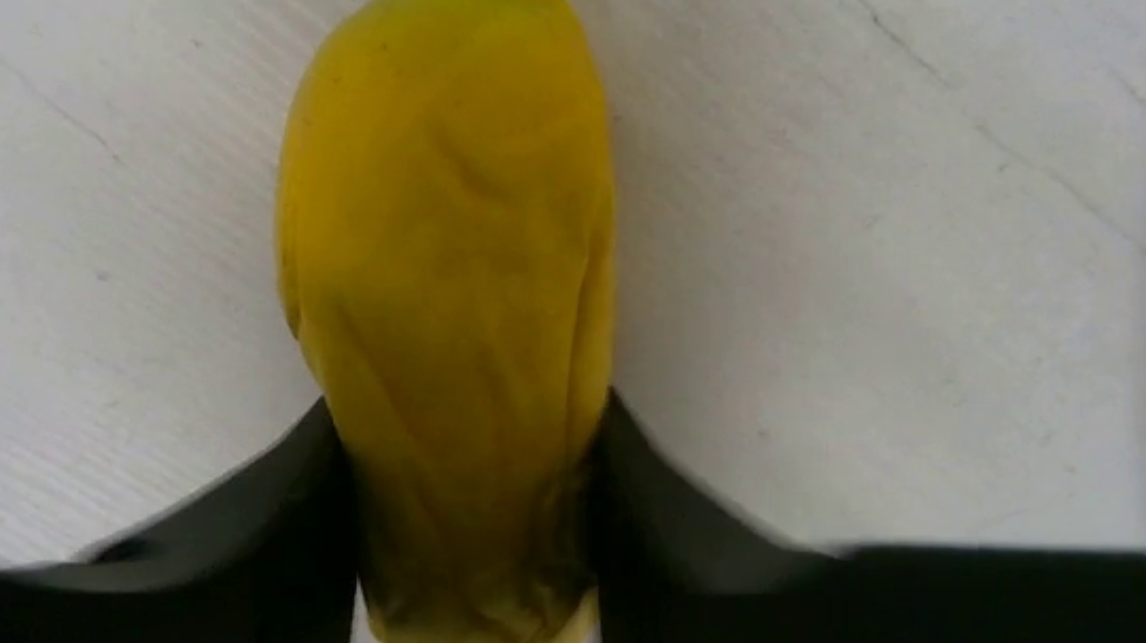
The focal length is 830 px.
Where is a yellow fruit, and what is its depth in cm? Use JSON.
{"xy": [446, 268], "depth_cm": 9.9}
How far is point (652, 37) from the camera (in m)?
0.119
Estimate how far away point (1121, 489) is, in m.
0.147
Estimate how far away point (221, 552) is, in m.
0.074
